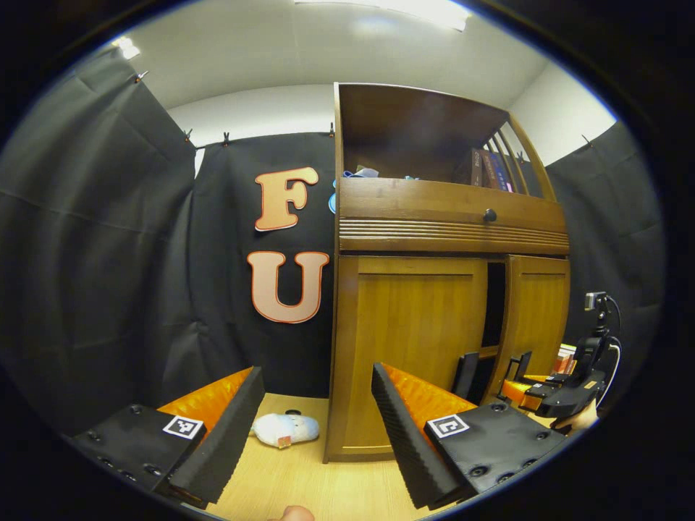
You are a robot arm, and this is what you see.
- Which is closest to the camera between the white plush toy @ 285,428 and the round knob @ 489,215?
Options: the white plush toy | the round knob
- the round knob
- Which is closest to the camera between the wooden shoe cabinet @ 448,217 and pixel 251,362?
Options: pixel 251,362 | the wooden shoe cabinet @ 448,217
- the wooden shoe cabinet @ 448,217
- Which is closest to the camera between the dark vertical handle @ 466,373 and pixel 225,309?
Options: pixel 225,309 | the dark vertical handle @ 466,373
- the dark vertical handle @ 466,373
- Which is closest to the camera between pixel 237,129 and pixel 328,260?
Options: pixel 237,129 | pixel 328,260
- pixel 328,260
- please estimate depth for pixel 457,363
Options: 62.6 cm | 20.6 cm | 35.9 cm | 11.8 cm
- 35.9 cm
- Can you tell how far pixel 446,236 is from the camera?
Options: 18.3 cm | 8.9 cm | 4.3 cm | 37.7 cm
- 37.7 cm
